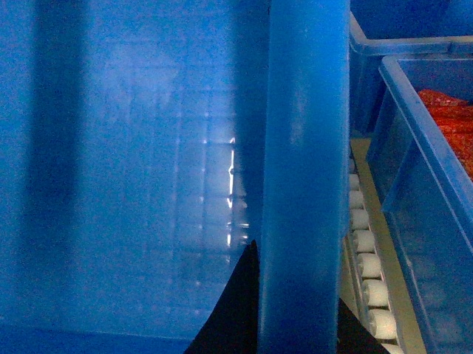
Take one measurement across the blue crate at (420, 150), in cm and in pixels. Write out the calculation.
True span ≈ 33.7 cm
Opposite edges: (420, 55), (420, 327)
Span in pixels = 327 − 55 = 272 px
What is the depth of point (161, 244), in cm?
22.6
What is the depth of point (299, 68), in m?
0.065
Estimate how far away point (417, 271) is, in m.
0.338
